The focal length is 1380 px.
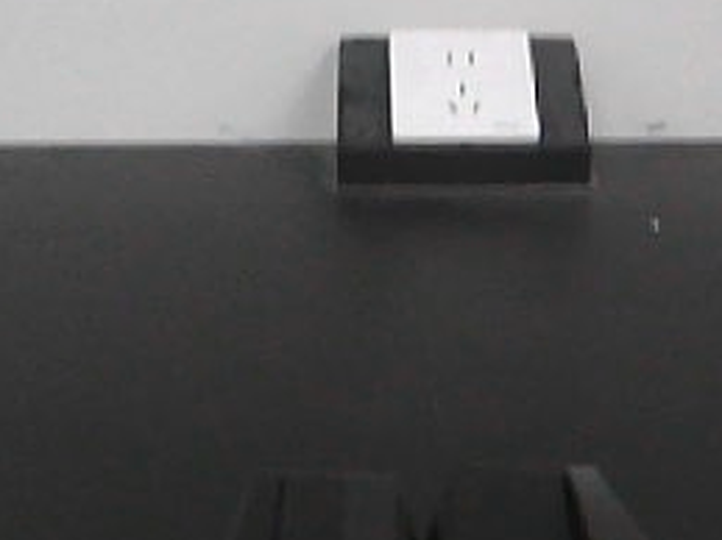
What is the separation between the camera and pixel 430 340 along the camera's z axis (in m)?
0.587

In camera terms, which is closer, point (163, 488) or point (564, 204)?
point (163, 488)

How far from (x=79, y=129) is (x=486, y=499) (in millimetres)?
789

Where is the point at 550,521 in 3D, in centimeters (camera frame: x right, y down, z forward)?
(1.5, 2.0, 10.8)

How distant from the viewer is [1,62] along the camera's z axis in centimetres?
85.3

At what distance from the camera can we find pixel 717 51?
85.6cm

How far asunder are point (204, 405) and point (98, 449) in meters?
0.047

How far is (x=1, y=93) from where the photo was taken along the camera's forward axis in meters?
0.861

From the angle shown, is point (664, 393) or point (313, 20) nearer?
point (664, 393)

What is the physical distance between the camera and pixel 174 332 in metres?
0.598

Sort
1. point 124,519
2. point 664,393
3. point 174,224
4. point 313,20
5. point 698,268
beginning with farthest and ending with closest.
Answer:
1. point 313,20
2. point 174,224
3. point 698,268
4. point 664,393
5. point 124,519

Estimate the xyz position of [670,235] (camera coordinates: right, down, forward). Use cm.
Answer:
(15.7, -1.7, 69.3)

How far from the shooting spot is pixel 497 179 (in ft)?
2.518

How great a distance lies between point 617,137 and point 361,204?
0.721ft

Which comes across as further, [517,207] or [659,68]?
[659,68]

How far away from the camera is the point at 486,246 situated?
0.681 meters

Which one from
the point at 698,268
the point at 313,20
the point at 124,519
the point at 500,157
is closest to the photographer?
the point at 124,519

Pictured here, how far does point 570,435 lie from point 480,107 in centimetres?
30.6

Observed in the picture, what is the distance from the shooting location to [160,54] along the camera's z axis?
0.853 meters

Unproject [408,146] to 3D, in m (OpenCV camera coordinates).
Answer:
(0.027, -0.070, 0.774)

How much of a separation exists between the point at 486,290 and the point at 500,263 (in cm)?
3.4

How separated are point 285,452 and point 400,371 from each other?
0.248 feet

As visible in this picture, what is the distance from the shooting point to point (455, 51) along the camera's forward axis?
801mm
